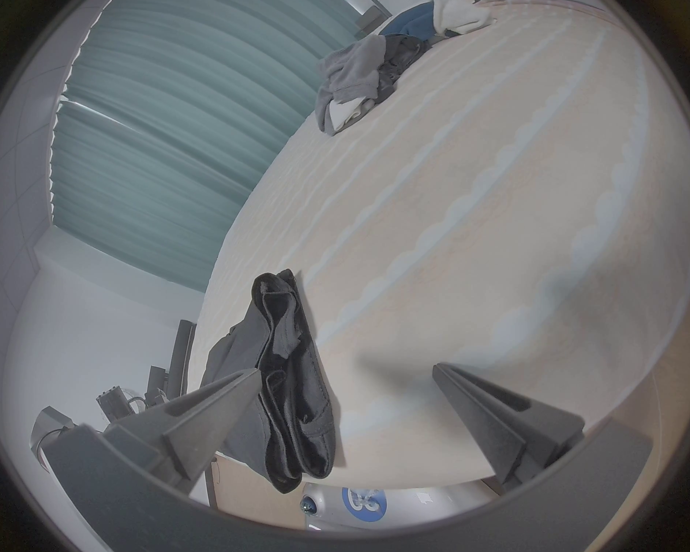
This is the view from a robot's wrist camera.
Looking through the camera, the point at (372, 382) is about 11 centimeters away.
In terms of distance to the camera, between the point at (195, 361) and the point at (335, 268) the larger belongs to the point at (195, 361).
The range from the camera to the point at (263, 302) is 19 centimeters.
The point at (391, 322) has a depth from the camera of 12 centimeters.
Of the point at (191, 266) and the point at (483, 327), the camera is closer to the point at (483, 327).
A straight line from the point at (191, 266) to the point at (335, 268) would be 248 centimeters long.
